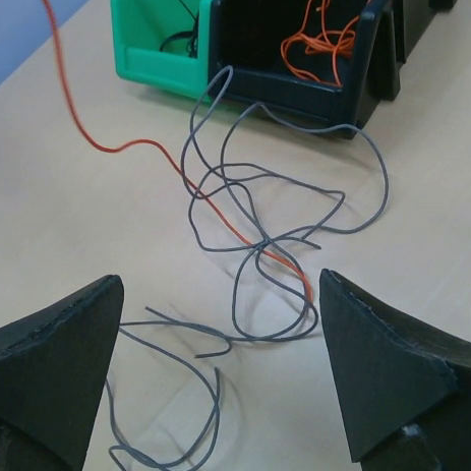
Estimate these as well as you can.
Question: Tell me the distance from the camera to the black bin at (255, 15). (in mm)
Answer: 282 mm

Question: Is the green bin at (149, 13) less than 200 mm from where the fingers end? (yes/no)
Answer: no

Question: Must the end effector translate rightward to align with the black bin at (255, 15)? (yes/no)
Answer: yes

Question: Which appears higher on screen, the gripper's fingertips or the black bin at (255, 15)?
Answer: the black bin at (255, 15)

